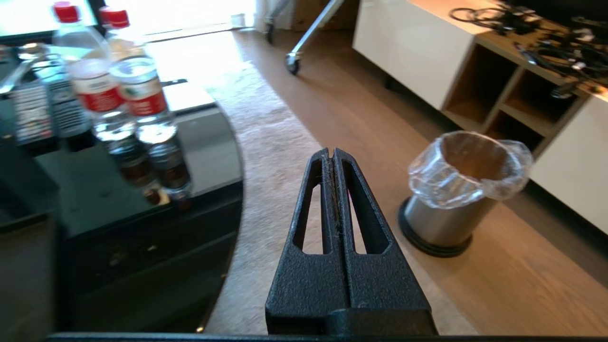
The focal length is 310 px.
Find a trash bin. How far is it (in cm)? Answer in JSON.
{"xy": [444, 205], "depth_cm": 68.8}
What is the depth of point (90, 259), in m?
0.384
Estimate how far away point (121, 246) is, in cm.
39.8
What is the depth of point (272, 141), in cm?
121.1
